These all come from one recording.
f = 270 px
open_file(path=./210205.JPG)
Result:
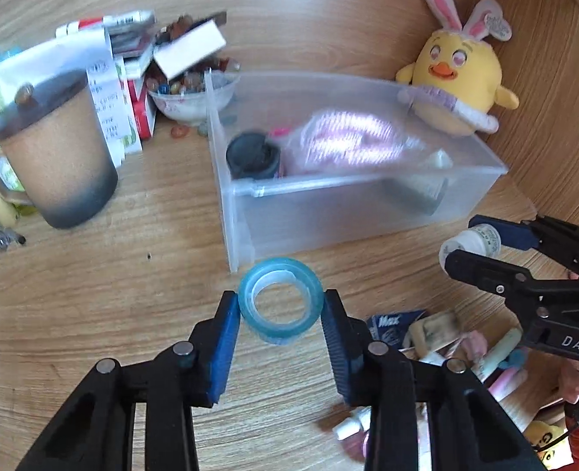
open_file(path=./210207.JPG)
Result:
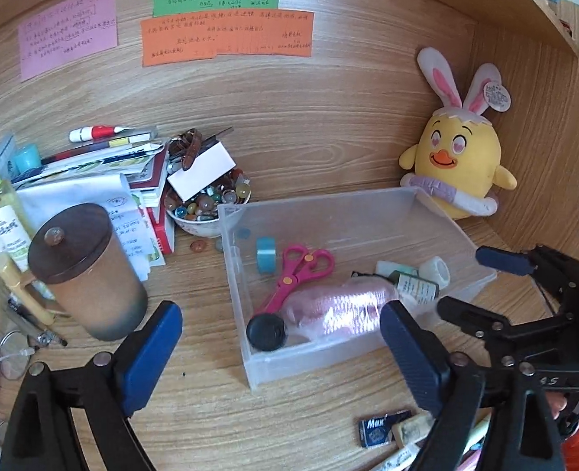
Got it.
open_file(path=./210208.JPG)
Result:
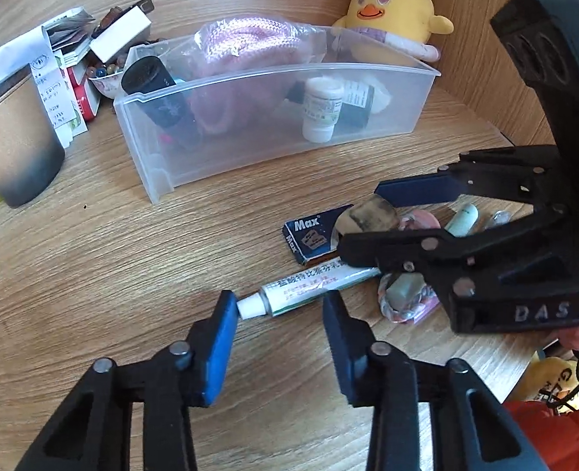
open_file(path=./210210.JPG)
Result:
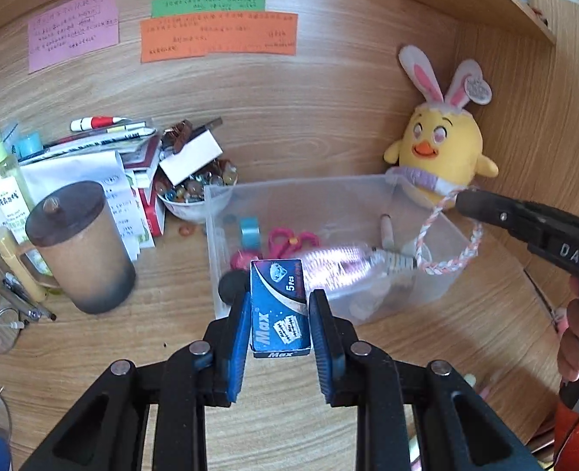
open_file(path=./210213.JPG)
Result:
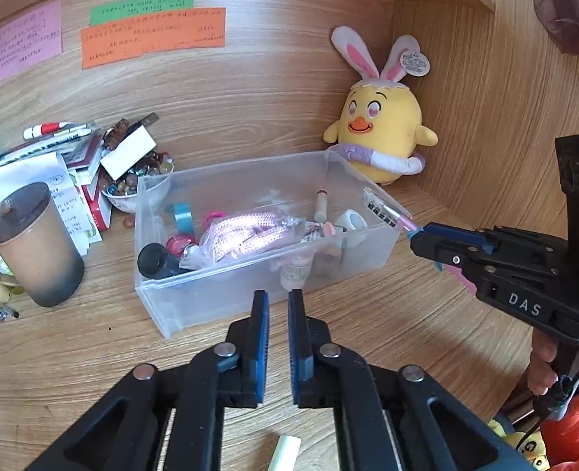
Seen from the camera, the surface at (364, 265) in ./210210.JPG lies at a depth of 18.0 cm.
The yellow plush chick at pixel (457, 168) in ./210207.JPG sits 32.2 cm from the camera.
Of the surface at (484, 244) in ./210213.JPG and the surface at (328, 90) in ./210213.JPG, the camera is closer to the surface at (484, 244) in ./210213.JPG.
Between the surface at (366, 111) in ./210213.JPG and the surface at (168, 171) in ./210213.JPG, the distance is 30.2 cm.
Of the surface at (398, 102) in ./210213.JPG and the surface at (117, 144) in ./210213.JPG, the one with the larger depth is the surface at (398, 102) in ./210213.JPG.
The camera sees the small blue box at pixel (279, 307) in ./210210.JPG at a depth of 12.3 cm.
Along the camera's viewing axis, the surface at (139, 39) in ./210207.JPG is 20.6 cm out.
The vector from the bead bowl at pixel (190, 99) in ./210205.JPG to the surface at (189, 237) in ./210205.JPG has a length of 14.3 cm.
